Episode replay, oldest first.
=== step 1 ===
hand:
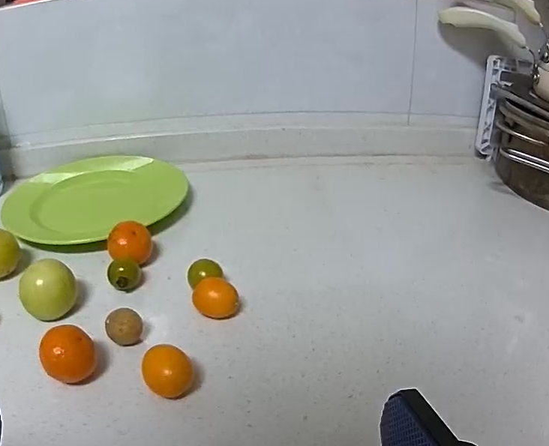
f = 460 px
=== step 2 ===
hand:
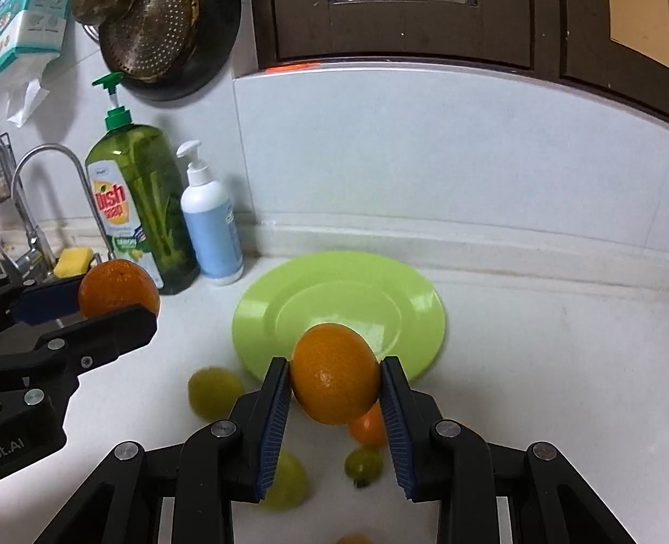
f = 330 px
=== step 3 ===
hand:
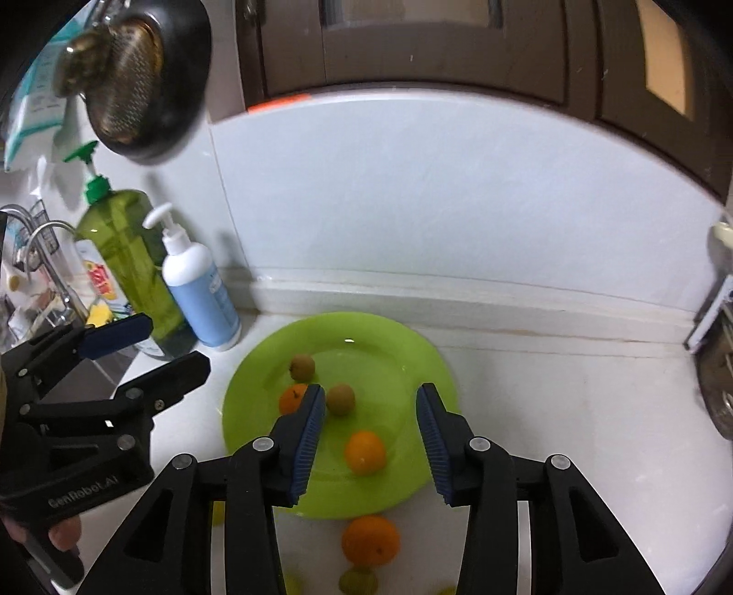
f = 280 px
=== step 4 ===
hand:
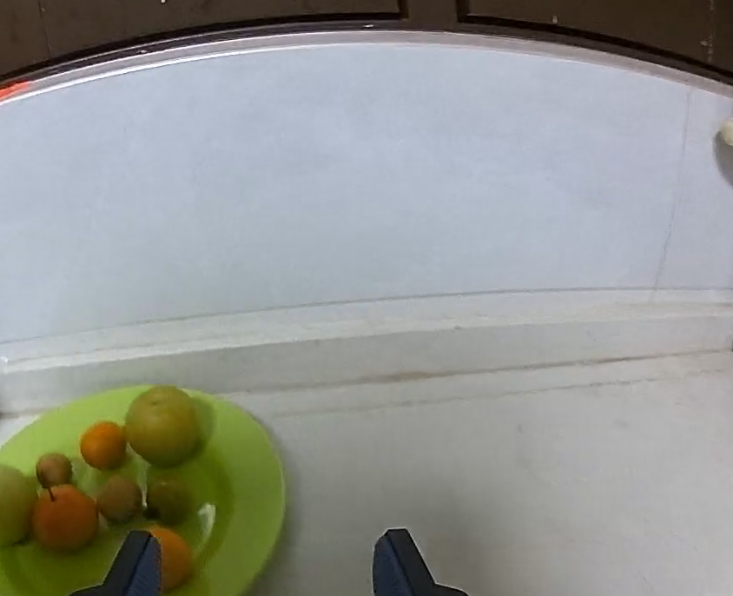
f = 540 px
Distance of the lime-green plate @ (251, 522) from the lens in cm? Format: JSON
{"estimate_cm": 27.2}

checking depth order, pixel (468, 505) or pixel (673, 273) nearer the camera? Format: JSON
{"estimate": "pixel (468, 505)"}

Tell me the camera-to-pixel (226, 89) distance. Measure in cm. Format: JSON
{"estimate_cm": 30.7}

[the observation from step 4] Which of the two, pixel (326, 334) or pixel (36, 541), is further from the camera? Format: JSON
{"estimate": "pixel (326, 334)"}

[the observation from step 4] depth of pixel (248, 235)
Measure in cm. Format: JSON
{"estimate_cm": 35.7}

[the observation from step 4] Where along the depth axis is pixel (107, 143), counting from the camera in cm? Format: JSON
{"estimate_cm": 30.6}

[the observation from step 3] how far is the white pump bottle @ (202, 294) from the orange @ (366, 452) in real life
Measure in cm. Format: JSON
{"estimate_cm": 21.9}

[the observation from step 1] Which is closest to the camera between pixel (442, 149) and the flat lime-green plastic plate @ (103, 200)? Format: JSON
{"estimate": "flat lime-green plastic plate @ (103, 200)"}

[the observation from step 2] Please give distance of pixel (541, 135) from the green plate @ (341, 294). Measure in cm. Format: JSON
{"estimate_cm": 30.4}

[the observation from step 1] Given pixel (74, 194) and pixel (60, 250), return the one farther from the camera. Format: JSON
{"estimate": "pixel (74, 194)"}

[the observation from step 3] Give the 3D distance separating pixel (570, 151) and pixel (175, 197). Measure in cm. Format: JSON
{"estimate_cm": 43.3}

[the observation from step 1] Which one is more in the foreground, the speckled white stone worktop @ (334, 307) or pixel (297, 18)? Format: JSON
{"estimate": "speckled white stone worktop @ (334, 307)"}

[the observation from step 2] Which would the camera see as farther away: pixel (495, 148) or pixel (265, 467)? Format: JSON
{"estimate": "pixel (495, 148)"}

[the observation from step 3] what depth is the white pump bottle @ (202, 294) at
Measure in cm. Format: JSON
{"estimate_cm": 25.3}

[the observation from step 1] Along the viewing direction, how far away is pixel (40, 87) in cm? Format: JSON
{"estimate_cm": 55.1}

